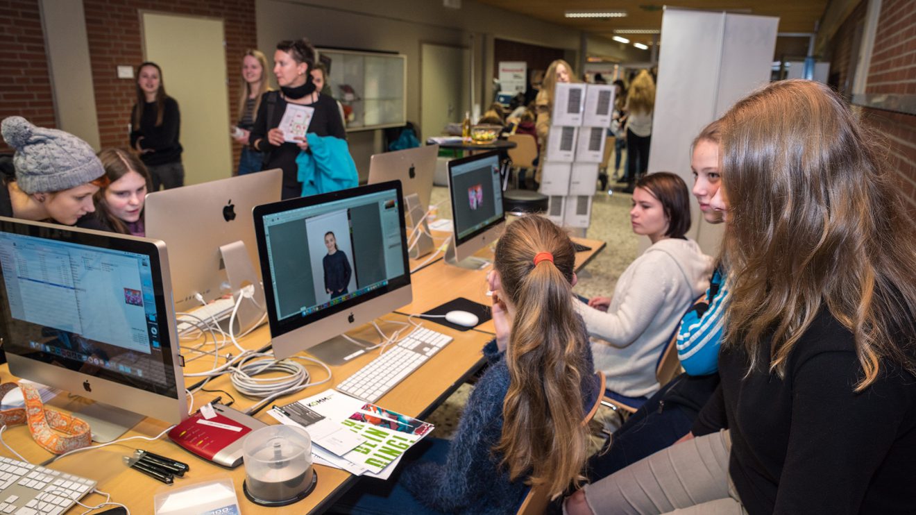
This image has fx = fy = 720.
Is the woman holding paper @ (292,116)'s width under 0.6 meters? yes
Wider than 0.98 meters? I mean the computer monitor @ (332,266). no
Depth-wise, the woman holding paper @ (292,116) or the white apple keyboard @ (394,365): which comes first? the white apple keyboard
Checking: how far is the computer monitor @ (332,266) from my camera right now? 1.97 meters
